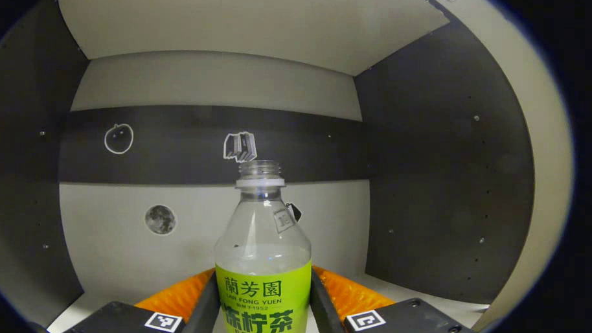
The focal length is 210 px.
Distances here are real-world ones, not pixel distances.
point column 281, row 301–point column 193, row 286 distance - 56 millimeters
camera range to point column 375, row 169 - 343 millimeters
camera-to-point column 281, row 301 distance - 91 millimeters
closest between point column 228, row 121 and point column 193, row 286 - Point column 193, row 286
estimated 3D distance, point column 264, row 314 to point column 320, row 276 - 48 millimeters
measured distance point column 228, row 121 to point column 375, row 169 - 253 millimeters
